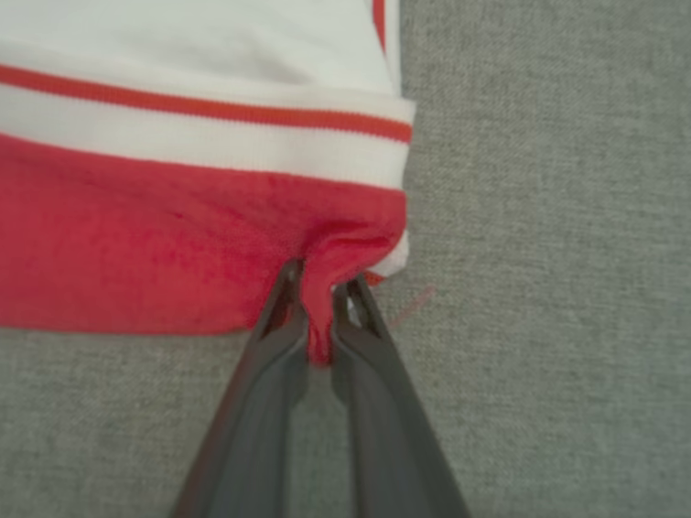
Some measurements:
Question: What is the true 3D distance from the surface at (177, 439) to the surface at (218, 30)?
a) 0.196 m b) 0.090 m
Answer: b

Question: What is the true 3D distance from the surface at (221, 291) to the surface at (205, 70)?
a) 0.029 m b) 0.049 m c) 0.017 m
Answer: b

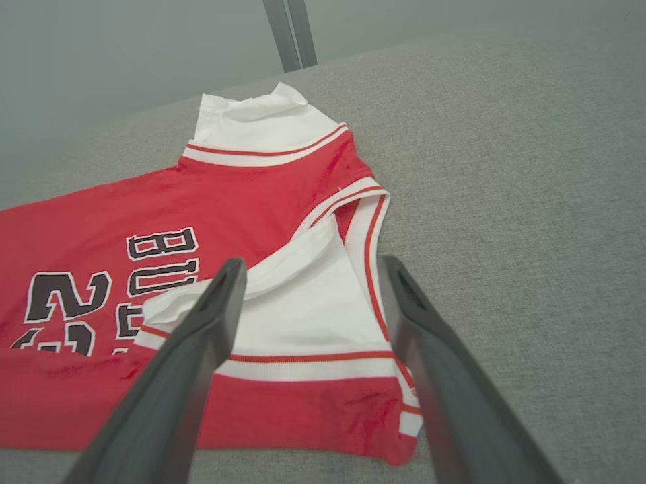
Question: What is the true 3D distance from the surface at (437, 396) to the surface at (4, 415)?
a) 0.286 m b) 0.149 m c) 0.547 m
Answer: a

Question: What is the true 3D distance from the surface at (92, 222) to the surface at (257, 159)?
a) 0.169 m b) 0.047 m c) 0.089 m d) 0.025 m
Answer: a

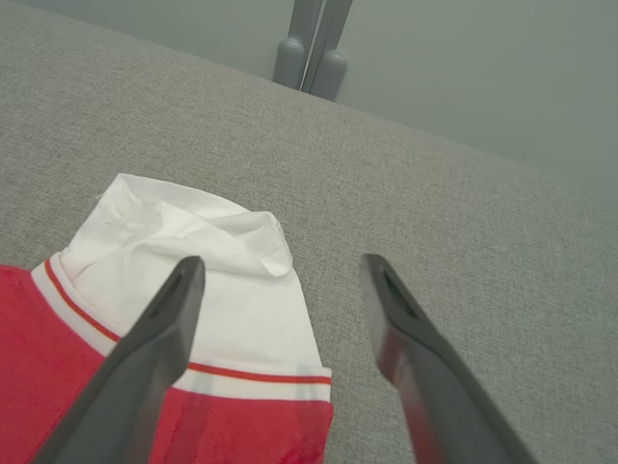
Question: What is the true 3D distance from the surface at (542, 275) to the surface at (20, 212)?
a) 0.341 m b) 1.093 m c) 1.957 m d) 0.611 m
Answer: a

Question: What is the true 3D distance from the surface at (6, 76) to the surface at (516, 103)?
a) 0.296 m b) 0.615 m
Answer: b

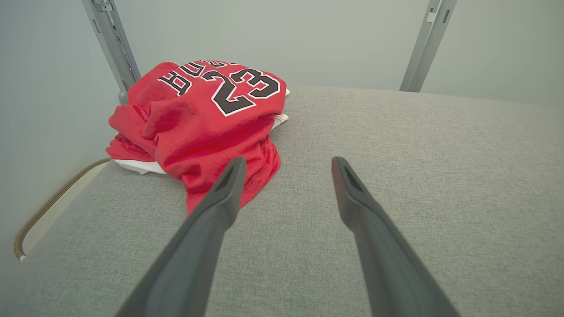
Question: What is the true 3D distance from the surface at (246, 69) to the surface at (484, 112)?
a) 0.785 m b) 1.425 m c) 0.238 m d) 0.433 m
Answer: d

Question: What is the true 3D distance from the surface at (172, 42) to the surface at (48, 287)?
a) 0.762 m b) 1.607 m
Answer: a

